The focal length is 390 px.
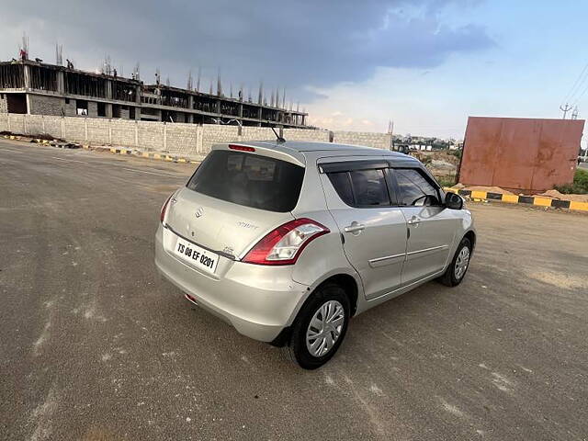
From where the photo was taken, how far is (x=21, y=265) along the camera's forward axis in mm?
4621

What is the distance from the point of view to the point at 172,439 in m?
2.20

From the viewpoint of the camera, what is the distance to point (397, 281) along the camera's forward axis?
3576 millimetres

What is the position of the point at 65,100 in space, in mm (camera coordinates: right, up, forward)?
(-30658, 16100, 52125)

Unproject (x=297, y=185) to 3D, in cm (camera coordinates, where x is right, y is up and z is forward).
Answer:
(2, 26, 285)

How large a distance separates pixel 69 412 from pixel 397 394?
211 centimetres

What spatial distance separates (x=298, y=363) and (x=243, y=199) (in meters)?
1.27

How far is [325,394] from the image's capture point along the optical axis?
268cm

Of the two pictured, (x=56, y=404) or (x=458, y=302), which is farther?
(x=458, y=302)

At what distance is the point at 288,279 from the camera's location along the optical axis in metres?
2.59

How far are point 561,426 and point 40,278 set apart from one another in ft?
16.1

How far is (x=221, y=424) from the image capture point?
233 cm

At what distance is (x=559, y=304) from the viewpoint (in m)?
4.46

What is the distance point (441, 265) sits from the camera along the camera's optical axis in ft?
14.1

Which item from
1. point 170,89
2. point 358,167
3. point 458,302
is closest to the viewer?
point 358,167

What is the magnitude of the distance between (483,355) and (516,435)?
0.94m

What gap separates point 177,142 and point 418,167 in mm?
24298

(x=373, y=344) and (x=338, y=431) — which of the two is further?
(x=373, y=344)

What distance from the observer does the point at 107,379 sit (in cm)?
266

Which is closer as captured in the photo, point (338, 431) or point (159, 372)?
point (338, 431)

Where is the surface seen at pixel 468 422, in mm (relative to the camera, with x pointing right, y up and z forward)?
(1113, -1290, 2482)

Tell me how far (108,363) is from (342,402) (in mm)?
1712

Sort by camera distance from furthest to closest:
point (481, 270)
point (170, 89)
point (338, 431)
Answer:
point (170, 89) → point (481, 270) → point (338, 431)
